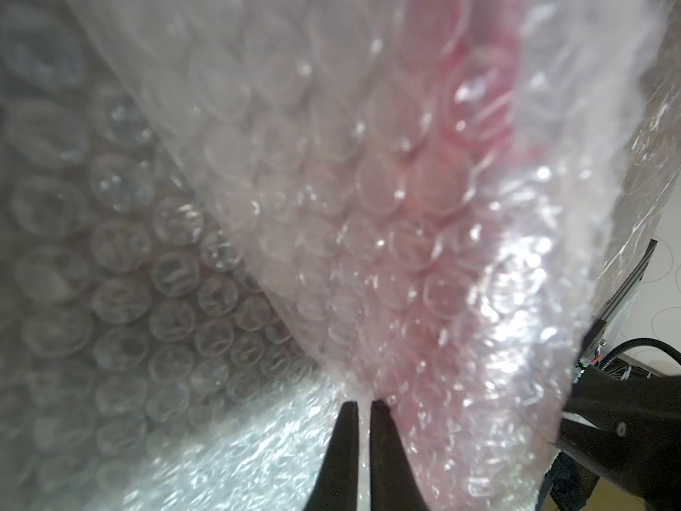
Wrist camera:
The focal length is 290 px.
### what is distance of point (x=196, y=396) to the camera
around 0.081 m

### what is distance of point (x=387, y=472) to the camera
around 0.065 m

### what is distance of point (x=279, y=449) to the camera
around 0.107 m

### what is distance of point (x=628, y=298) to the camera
around 0.462 m

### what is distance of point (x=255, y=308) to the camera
around 0.079 m

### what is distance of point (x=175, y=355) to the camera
around 0.073 m

